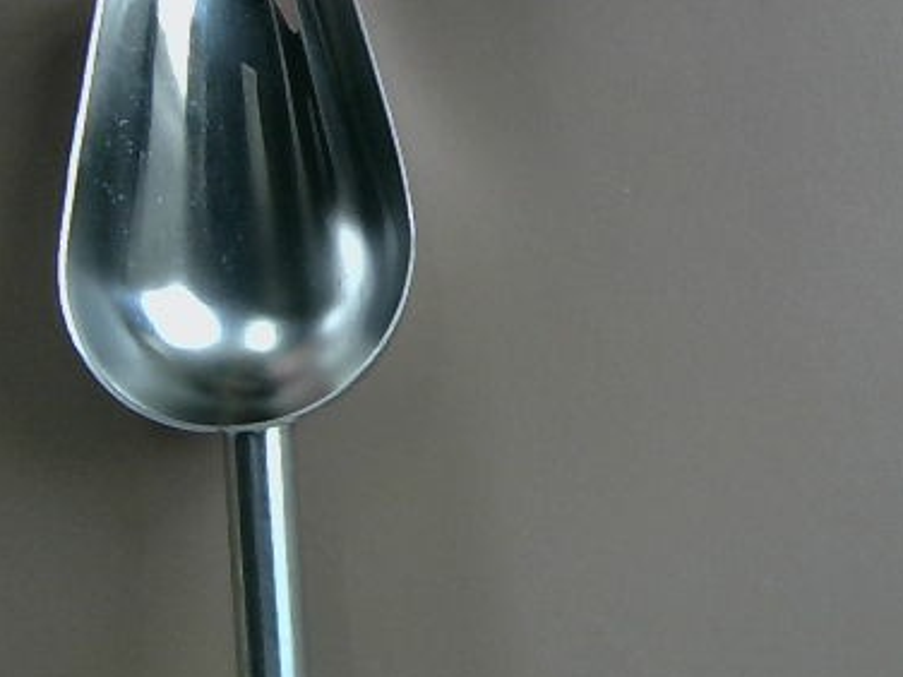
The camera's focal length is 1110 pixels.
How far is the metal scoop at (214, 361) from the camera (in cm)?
29.5
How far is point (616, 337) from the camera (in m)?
0.332
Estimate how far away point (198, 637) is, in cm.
33.9
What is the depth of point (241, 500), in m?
0.298
